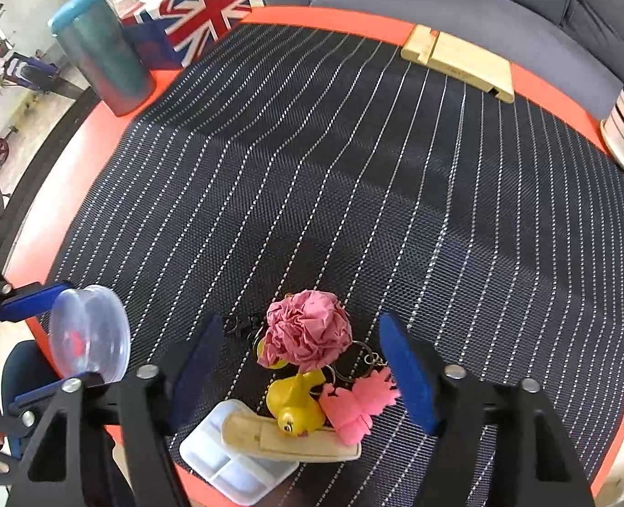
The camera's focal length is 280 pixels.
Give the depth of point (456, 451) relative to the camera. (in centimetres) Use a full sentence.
From where the picture was taken, point (456, 451) is about 4.6 centimetres away.
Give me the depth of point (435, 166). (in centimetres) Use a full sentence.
In camera coordinates, point (435, 166) has a depth of 18.7 centimetres.
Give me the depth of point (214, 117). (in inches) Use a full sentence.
Relative to the camera, point (214, 117) sits at a depth of 8.5 inches.
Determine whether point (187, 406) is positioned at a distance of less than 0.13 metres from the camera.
Yes
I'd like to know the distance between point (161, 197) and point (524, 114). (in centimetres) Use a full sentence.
In the real scene, point (161, 197) and point (524, 114) are separated by 35.7 centimetres, point to point.
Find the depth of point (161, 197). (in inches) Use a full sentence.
Point (161, 197) has a depth from the camera of 7.7 inches.
